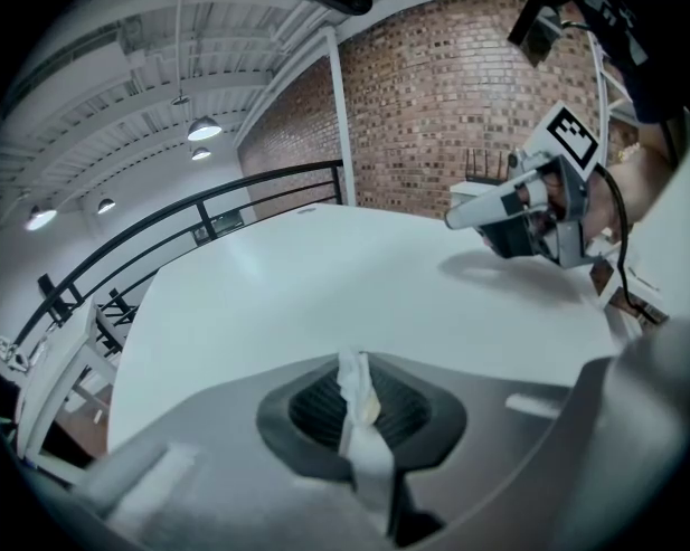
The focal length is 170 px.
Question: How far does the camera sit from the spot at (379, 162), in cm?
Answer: ~148.2 cm

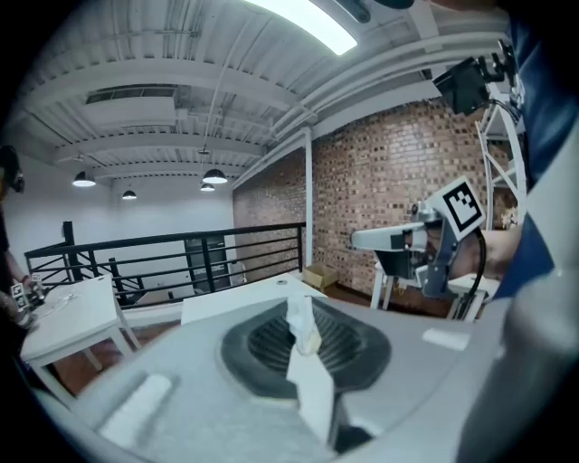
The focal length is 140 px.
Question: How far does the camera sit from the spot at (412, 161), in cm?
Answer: ~103.6 cm

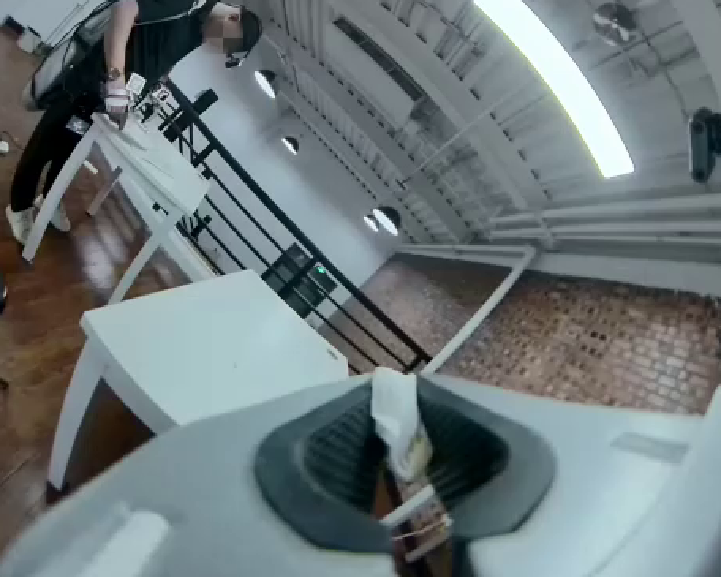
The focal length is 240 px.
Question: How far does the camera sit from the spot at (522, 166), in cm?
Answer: ~177.2 cm

